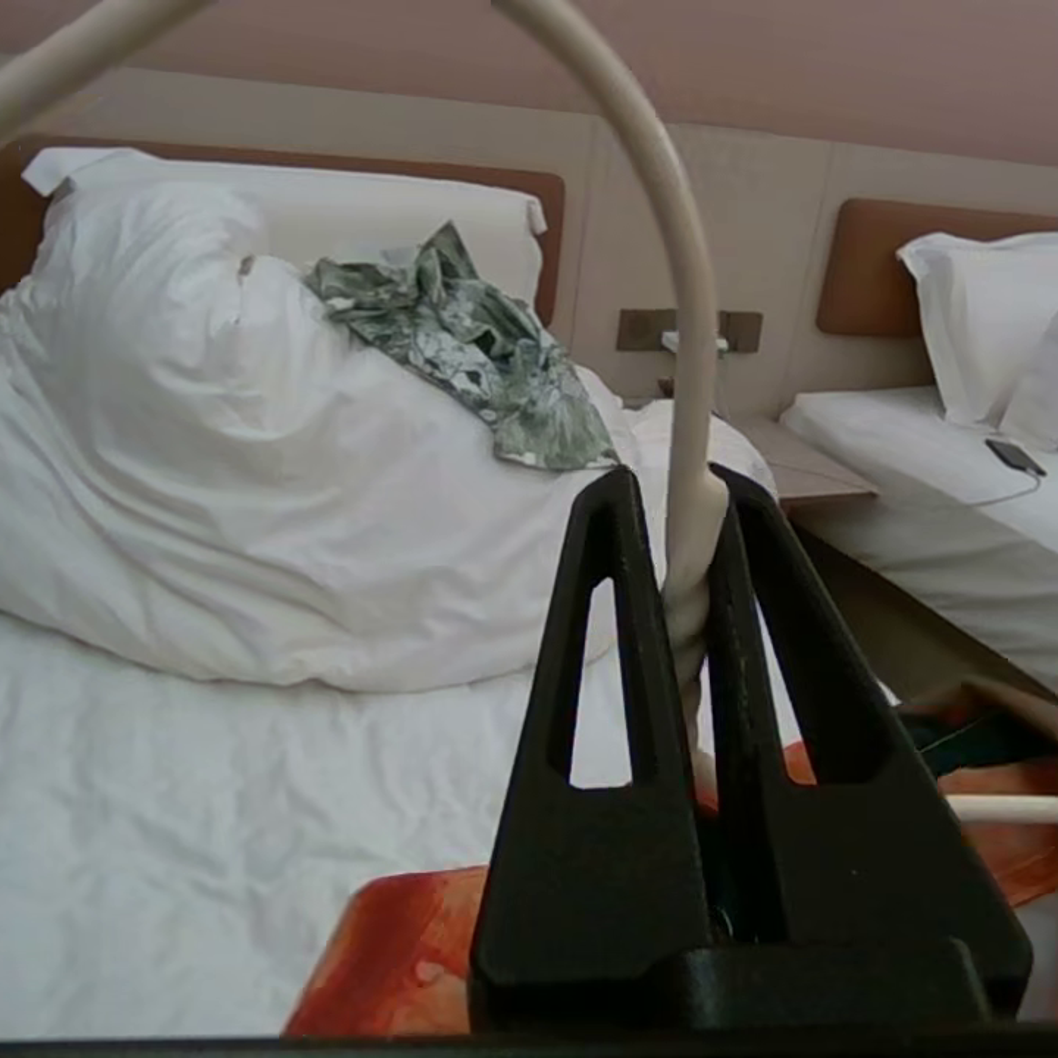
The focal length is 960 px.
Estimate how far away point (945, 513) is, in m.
1.75
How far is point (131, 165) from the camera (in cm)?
129.9
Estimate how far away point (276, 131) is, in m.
1.58
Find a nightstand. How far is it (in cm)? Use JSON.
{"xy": [810, 479], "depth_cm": 187.6}
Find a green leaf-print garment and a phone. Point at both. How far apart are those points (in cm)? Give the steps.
Green leaf-print garment: pixel (425, 310), depth ~ 104.8 cm
Phone: pixel (1005, 450), depth ~ 188.6 cm
Offset in the image plane ~ 100.8 cm
Depth offset = 188.6 - 104.8 = 83.8 cm
Straight-line distance = sqrt(offset in the image plane**2 + depth offset**2) = sqrt(100.8**2 + 83.8**2) = 131.1 cm
